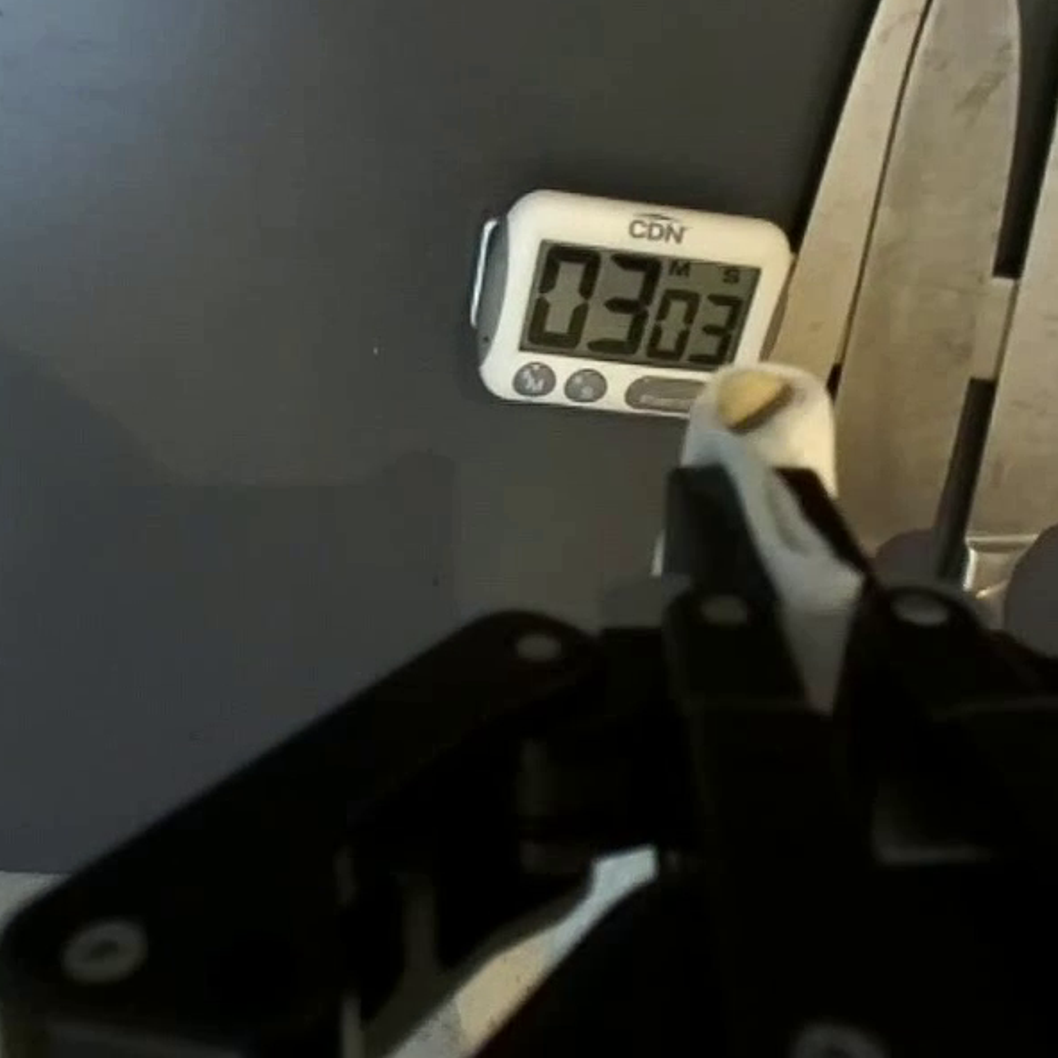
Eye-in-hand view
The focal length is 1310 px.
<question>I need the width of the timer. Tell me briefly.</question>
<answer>The width of the timer is 84 mm.</answer>
